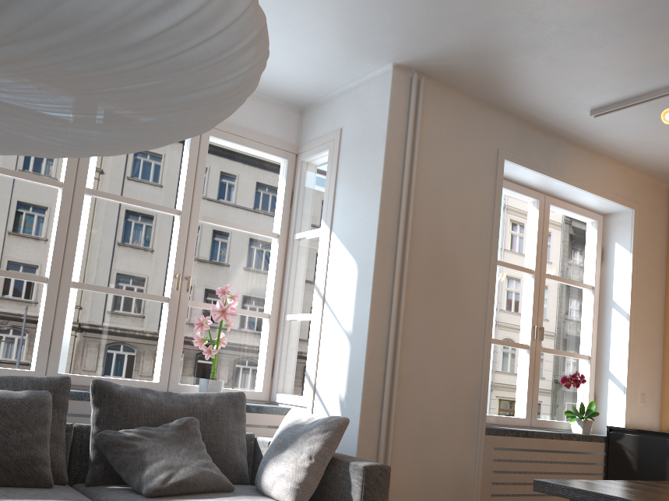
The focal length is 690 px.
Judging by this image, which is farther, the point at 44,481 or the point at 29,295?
the point at 29,295

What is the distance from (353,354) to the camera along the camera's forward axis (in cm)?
373

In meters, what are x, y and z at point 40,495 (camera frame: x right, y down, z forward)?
(-1.12, 0.93, 2.53)

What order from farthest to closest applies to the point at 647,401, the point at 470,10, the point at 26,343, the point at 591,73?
the point at 26,343, the point at 647,401, the point at 591,73, the point at 470,10

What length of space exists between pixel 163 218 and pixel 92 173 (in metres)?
27.2

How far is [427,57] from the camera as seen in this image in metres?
3.84

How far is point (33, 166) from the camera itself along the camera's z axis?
177 feet

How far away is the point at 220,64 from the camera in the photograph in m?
1.31

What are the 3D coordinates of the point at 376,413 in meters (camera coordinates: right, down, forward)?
(0.23, 0.87, 3.64)

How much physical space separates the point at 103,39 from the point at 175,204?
178 ft

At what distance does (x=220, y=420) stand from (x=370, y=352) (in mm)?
866

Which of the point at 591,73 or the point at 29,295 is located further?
the point at 29,295

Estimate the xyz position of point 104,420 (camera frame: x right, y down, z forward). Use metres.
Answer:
(-1.06, 0.78, 3.11)

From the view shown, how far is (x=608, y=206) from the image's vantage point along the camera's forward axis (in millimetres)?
5181

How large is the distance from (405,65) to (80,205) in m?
1.97

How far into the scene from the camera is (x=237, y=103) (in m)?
1.55

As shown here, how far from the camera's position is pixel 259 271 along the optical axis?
5406 cm

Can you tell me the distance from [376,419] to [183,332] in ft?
4.17

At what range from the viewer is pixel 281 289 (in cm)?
450

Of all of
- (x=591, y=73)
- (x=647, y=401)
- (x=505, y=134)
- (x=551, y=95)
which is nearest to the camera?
(x=591, y=73)

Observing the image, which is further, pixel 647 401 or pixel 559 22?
pixel 647 401

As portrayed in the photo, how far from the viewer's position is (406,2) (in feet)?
11.0

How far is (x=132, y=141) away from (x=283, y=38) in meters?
2.35
